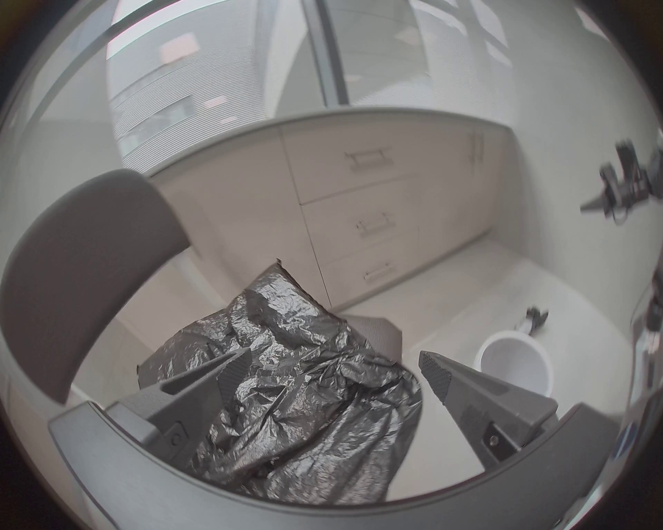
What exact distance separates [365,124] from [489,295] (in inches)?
36.38

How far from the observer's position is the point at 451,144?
1.729ft

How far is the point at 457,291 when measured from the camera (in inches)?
30.66

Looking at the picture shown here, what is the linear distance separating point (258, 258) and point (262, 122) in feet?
1.21

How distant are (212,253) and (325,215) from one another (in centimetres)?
34.6

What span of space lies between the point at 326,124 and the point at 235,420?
621mm

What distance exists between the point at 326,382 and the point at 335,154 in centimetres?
50.4

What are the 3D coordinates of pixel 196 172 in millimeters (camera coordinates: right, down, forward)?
(-327, -227, 336)

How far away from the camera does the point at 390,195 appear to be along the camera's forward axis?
0.56 m

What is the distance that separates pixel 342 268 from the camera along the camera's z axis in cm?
64.9

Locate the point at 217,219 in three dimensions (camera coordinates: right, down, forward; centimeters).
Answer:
(-30.0, -12.2, 41.4)

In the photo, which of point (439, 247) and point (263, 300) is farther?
point (439, 247)

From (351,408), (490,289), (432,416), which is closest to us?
(351,408)

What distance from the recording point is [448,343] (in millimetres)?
595

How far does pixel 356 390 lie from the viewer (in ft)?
0.52

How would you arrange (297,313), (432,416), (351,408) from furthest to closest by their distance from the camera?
1. (432,416)
2. (297,313)
3. (351,408)

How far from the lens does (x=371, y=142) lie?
448 millimetres

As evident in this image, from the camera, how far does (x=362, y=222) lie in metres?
0.58

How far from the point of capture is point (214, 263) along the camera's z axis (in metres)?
0.47

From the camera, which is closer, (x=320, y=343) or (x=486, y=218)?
(x=320, y=343)

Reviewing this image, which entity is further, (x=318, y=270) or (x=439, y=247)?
(x=439, y=247)

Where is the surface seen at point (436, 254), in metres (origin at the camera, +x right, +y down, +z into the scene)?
(0.537, -0.058, 0.829)

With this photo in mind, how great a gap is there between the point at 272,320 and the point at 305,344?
2.86 inches
